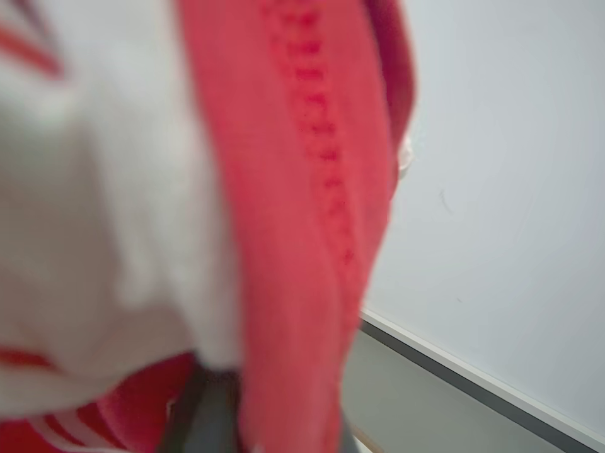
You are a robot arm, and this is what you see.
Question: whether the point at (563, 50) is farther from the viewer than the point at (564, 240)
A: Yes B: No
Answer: B

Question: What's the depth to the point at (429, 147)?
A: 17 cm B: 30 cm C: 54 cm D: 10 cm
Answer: C

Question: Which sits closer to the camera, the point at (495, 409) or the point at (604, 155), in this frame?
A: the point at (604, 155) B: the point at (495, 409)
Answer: A

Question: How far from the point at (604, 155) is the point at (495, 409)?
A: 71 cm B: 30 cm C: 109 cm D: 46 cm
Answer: D

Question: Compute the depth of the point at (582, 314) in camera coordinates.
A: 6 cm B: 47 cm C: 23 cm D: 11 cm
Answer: B

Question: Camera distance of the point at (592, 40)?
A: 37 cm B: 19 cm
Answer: A

